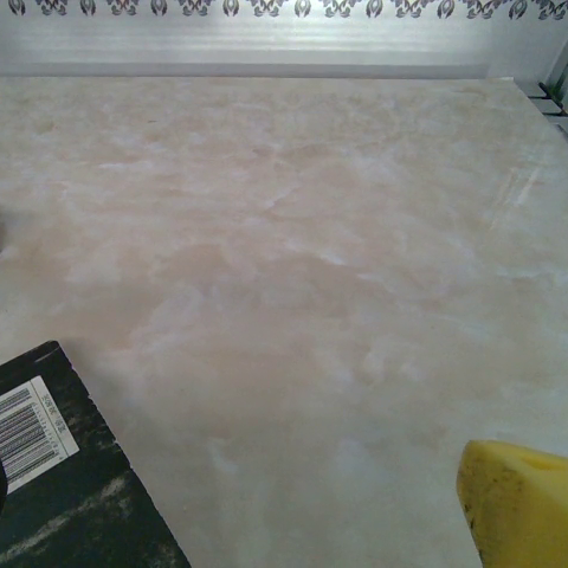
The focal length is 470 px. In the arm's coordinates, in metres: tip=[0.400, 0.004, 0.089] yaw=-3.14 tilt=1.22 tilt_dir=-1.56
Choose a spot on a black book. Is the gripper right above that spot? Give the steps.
Black book: pixel (78, 509)
Where the gripper would land: (234, 565)
Gap right in the image ≈ -0.049 m
Gap up in the image ≈ 0.012 m
Image right, in the arm's axes = (cos(yaw), sin(yaw)) = (cos(-3.14), sin(-3.14)) = (-1.000, -0.002)
Image up, in the arm's axes = (-sin(yaw), cos(yaw)) = (0.002, -1.000)
Move = gap right × image right + gap up × image up = -0.049 × (-1.000, -0.002) + 0.012 × (0.002, -1.000) = (0.049, -0.012) m
Target = tip + move = (0.400, 0.004) + (0.049, -0.012) = (0.449, -0.008) m
Distance to move = √(0.049² + (-0.012)²) = 0.050 m
Lined up (within 0.02 m)? 0.050 ≥ 0.02, so no
